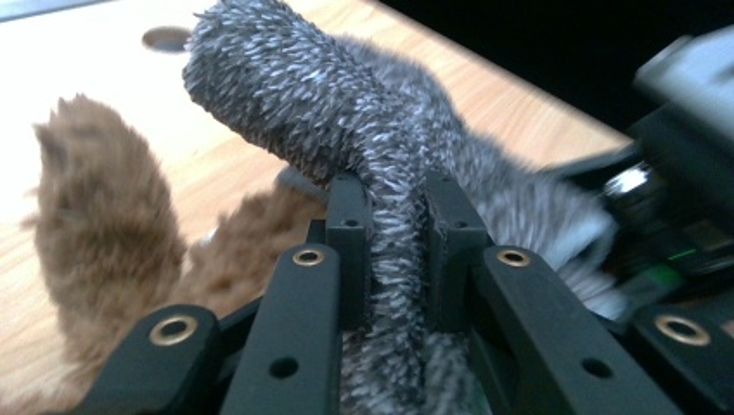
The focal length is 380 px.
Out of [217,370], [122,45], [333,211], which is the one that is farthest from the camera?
[122,45]

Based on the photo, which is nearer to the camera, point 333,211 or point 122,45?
point 333,211

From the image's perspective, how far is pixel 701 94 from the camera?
0.354 feet

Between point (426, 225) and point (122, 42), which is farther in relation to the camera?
point (122, 42)

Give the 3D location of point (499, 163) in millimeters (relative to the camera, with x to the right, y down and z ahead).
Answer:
(46, -16, 131)

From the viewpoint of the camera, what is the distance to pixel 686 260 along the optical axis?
0.409 ft

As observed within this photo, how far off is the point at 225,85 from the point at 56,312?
163 mm

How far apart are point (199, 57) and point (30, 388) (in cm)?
16.9

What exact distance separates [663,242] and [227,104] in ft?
0.50

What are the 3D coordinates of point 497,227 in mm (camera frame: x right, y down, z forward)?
(40, 6, 114)

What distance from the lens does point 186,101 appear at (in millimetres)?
300

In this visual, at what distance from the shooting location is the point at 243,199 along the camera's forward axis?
250 mm

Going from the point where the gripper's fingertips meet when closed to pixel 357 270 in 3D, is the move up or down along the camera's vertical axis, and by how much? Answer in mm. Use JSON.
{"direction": "down", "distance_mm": 19}

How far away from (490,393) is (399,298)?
1.17 inches

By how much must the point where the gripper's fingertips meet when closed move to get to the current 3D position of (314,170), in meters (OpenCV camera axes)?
(-0.021, -0.007, 0.011)

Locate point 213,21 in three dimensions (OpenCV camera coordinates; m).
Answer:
(-0.045, -0.054, 0.109)

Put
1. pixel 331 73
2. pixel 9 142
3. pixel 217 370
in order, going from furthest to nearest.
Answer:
pixel 9 142
pixel 331 73
pixel 217 370

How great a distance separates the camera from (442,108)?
0.13m

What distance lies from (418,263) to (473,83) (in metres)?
0.36

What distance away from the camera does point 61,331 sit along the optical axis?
181 millimetres

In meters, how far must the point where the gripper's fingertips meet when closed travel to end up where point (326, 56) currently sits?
0.05

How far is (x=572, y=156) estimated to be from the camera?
0.36 metres

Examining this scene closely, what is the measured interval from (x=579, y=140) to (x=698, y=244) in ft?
0.94

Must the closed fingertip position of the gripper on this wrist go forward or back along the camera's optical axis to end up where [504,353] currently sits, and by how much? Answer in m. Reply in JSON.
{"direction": "back", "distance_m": 0.036}

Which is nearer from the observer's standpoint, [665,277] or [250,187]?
[665,277]

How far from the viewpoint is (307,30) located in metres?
0.12

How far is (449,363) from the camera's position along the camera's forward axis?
90mm
